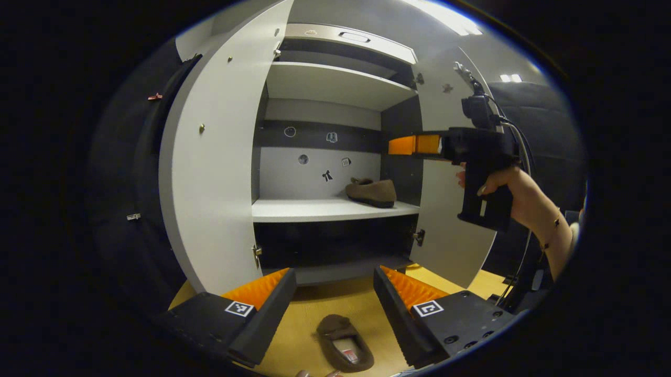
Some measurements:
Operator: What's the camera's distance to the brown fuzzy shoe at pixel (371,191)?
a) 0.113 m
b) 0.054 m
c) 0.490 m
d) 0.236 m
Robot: c)
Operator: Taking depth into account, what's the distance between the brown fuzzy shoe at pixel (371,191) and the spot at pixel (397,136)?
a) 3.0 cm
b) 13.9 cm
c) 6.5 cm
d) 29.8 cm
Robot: d)
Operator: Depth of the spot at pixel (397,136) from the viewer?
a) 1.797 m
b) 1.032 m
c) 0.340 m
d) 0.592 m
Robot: d)
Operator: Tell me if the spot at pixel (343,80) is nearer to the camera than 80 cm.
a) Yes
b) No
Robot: a)
